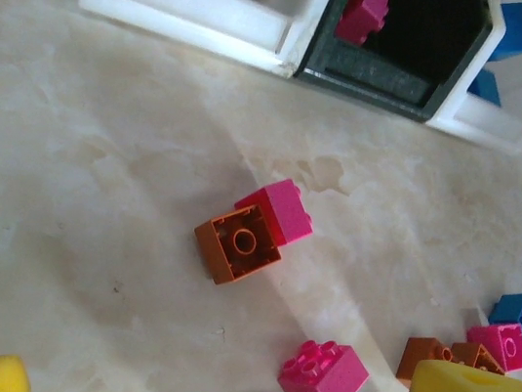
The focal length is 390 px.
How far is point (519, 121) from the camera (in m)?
0.307
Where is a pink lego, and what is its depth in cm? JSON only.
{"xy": [321, 380], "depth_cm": 18.4}
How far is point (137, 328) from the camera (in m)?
0.180
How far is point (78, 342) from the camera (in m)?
0.167
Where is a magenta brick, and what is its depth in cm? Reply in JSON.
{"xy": [502, 339], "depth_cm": 27.7}
